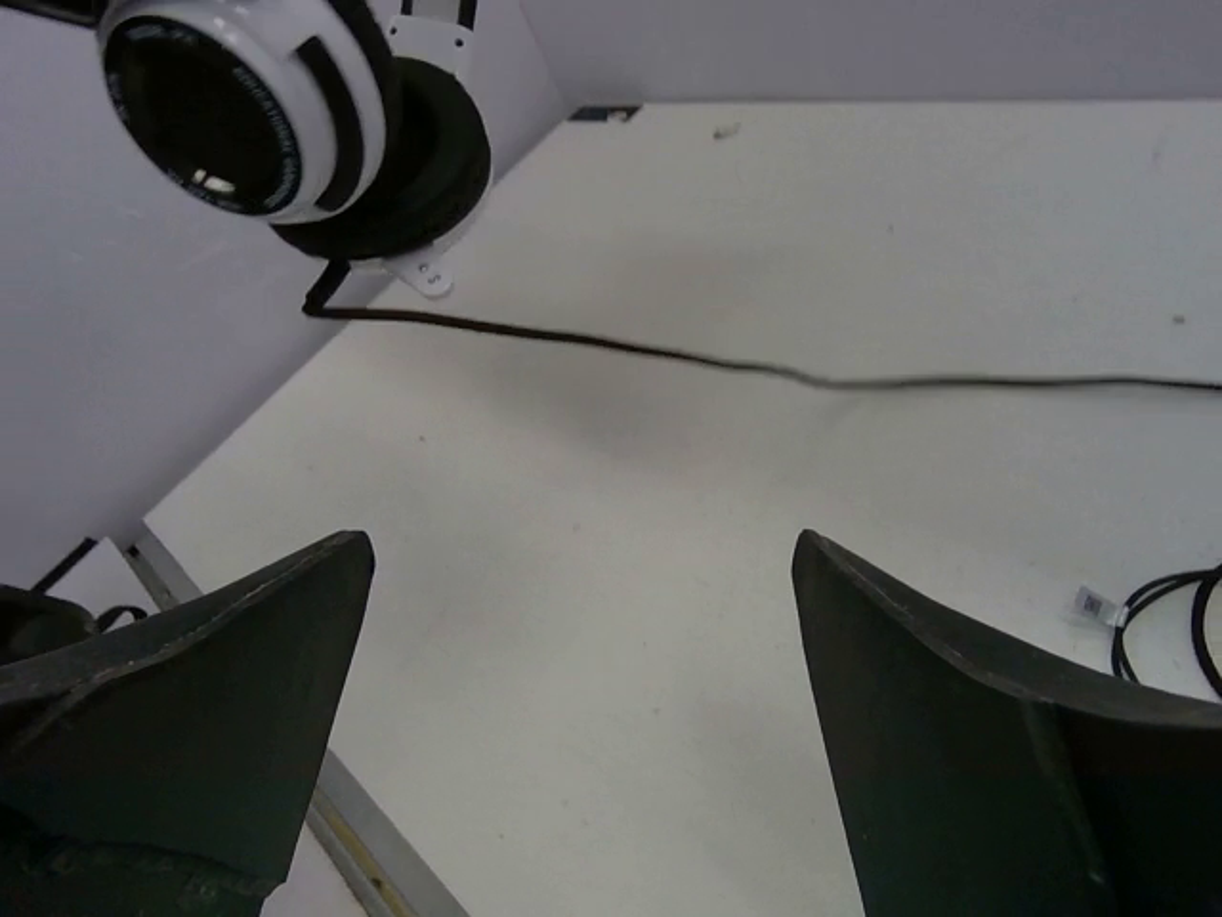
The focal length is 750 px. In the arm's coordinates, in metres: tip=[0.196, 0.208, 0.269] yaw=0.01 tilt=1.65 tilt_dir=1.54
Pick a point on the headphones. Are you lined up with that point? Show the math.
Headphones: at (270, 115)
Where the gripper would land, going straight down: (823, 892)
Error right in the picture ≈ -0.084 m
Error up in the picture ≈ 0.154 m
Picture right, in the arm's axes = (cos(yaw), sin(yaw)) = (cos(0.01), sin(0.01)) = (1.000, 0.010)
Picture up, in the arm's axes = (-sin(yaw), cos(yaw)) = (-0.010, 1.000)
Move = error right × picture right + error up × picture up = -0.084 × (1.000, 0.010) + 0.154 × (-0.010, 1.000) = (-0.086, 0.153) m
New position = tip + move = (0.196, 0.208) + (-0.086, 0.153) = (0.110, 0.361) m
Distance to move = √((-0.086)² + 0.153²) = 0.176 m
Lined up (within 0.02 m)? 0.176 ≥ 0.02, so no
